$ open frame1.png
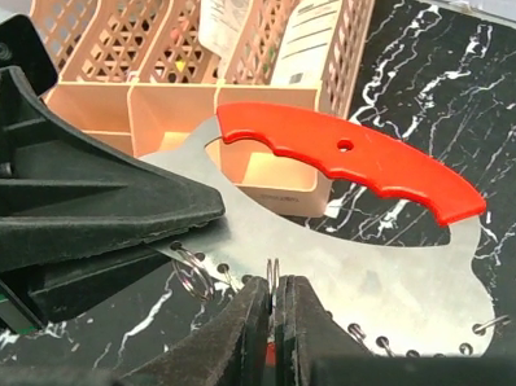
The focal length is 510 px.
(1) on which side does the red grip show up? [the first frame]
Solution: Right.
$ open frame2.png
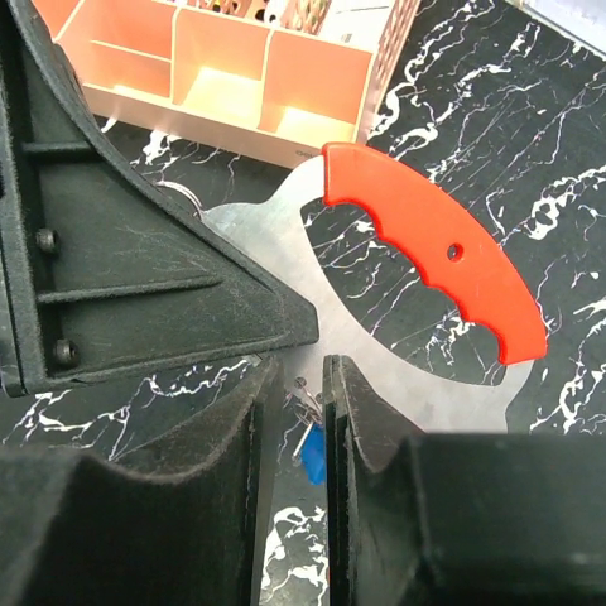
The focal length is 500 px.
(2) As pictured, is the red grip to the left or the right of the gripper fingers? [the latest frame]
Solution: Right.
